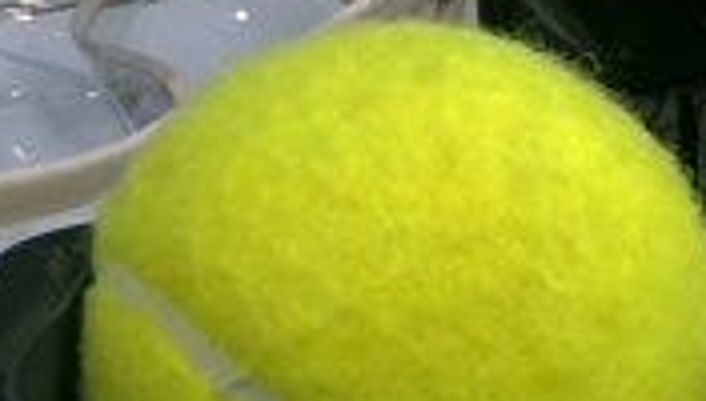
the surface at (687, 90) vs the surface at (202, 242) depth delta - 161.5 cm
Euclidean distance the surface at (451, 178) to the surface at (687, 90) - 174.6 cm
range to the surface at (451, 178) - 6.9 cm
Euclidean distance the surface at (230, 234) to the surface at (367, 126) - 1.4 cm
